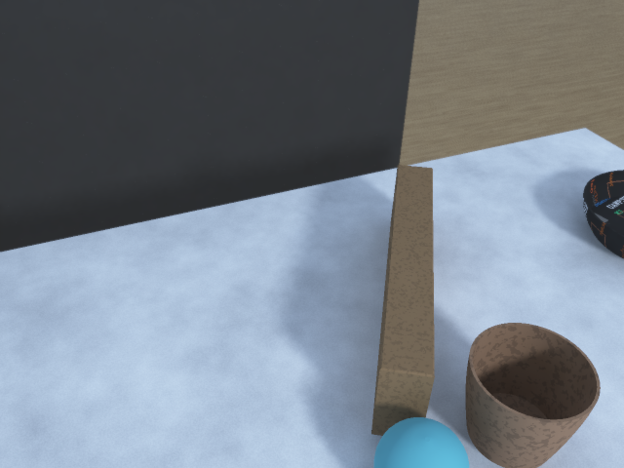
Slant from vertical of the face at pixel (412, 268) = 90°
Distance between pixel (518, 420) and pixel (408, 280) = 9.3 cm
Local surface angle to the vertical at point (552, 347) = 5°
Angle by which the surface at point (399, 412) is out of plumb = 0°
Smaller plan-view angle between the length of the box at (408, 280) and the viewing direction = 9°
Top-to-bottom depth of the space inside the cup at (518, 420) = 4.7 cm
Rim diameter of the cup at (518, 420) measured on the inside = 5.6 cm
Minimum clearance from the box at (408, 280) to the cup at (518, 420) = 1.7 cm
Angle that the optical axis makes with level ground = 37°
